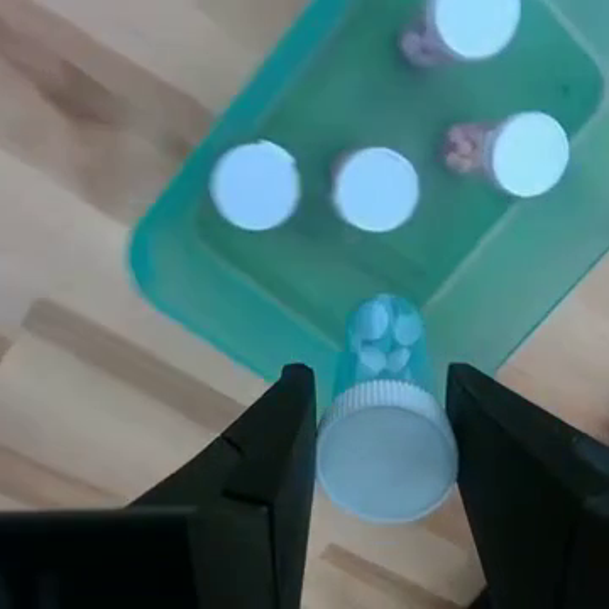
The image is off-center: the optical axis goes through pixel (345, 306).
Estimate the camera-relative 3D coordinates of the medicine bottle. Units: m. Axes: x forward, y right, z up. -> [0.097, 0.008, -0.020]
